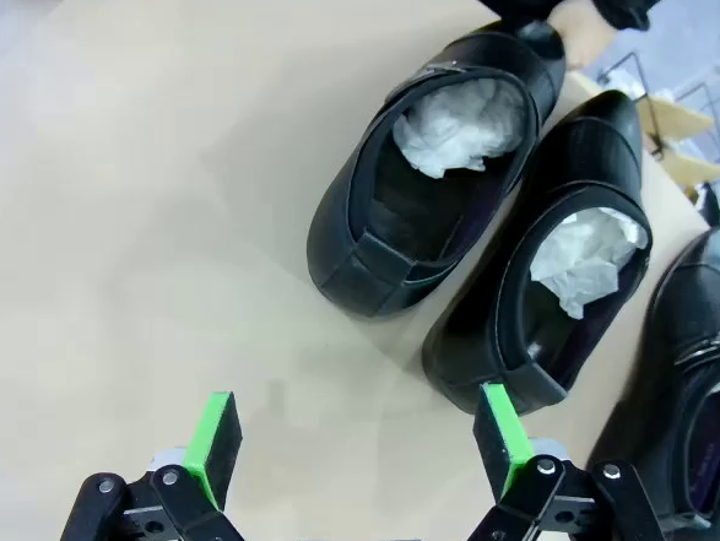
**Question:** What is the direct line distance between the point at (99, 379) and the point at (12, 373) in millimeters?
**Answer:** 67mm

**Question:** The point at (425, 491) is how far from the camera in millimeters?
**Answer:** 254mm

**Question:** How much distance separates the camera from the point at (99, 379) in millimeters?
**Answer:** 229mm

